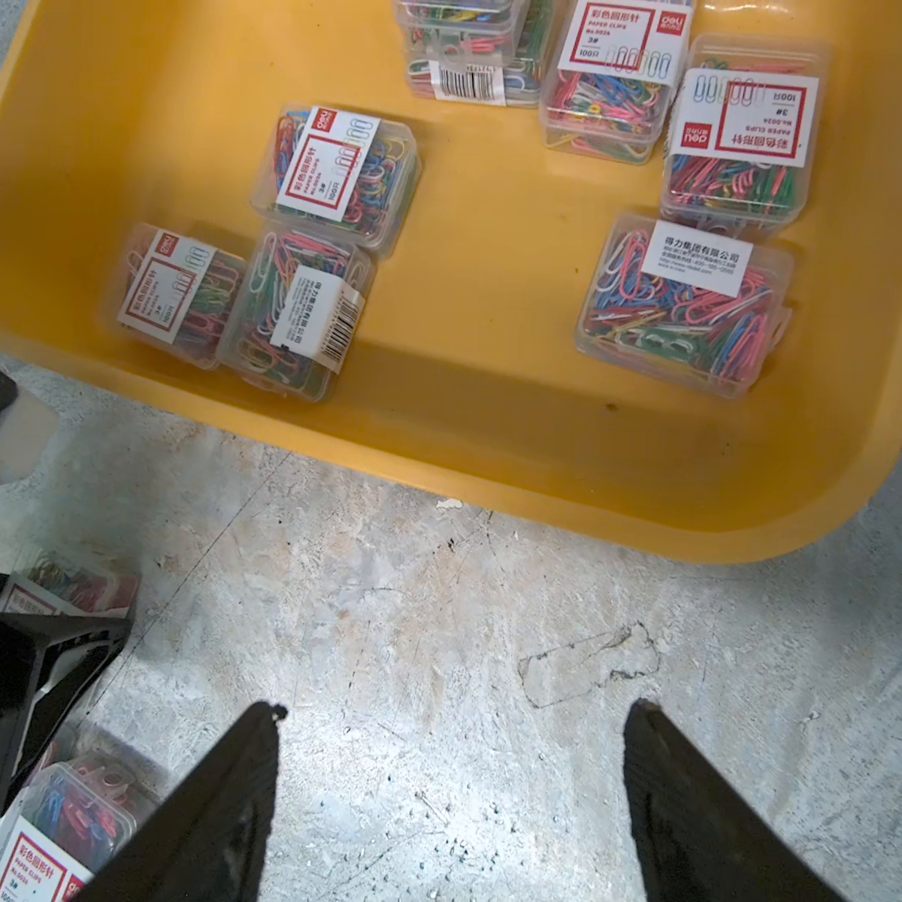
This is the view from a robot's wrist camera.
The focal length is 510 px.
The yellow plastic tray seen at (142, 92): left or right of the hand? left
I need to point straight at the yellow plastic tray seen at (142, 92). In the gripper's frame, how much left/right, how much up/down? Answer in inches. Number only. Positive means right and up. (-6.6, 5.0)
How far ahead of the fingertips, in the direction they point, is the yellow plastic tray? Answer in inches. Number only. 10.5
